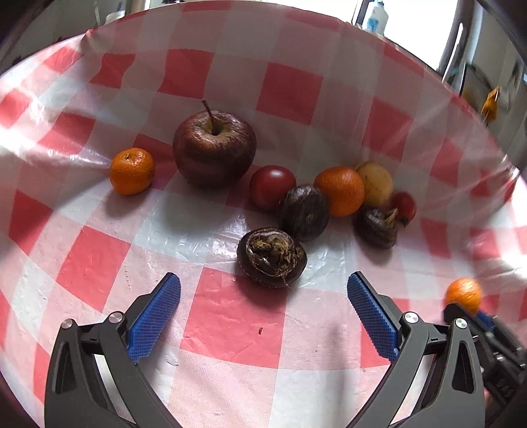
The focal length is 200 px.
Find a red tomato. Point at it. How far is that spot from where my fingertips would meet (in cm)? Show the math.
Where the fingertips would meet: pixel (264, 271), depth: about 13.1 cm
Red tomato: pixel (271, 181), depth: about 14.7 cm
Ahead = object depth - fingertip depth = 14.7 - 13.1 = 1.6 cm
Right of the fingertips: about 0.6 cm
Down from the fingertips: about -6.2 cm
Straight-line distance = sqrt(ahead^2 + right^2 + down^2) = sqrt(1.6^2 + 0.6^2 + (-6.2)^2) = 6.4 cm
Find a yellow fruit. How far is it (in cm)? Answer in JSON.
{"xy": [377, 180], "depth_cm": 16.5}
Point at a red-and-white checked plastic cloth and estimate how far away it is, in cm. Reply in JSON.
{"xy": [324, 93], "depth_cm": 16.8}
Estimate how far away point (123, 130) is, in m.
0.158
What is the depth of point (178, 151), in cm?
13.3
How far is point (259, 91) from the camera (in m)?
0.173
